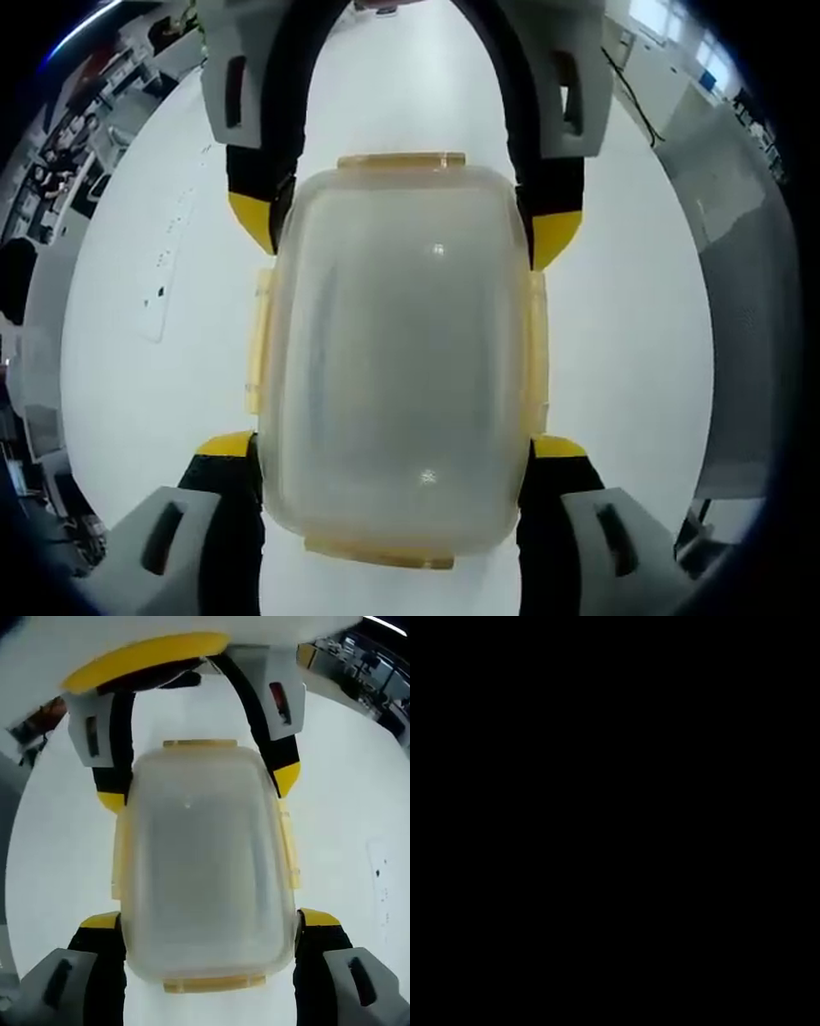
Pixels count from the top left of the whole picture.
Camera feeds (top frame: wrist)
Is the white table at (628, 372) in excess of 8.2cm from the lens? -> yes
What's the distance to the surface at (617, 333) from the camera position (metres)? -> about 0.153m
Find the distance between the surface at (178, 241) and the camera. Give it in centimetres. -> about 22.5cm
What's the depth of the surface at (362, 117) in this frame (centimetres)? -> about 22.9cm
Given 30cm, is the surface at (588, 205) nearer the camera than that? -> yes
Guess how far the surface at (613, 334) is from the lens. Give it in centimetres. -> about 15.3cm
